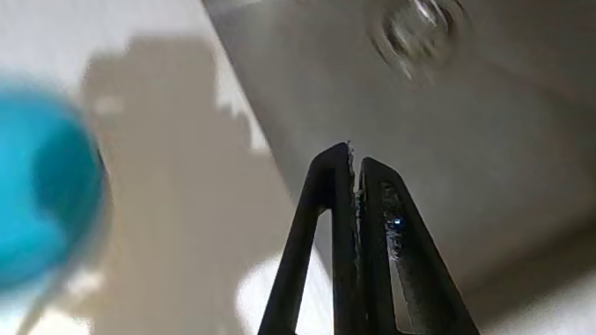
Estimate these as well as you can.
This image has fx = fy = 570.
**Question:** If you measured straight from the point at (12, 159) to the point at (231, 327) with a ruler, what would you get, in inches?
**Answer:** 6.1

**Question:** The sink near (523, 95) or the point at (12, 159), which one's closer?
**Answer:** point at (12, 159)

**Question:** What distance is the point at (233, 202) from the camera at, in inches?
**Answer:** 14.1

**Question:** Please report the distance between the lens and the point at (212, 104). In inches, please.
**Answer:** 14.8

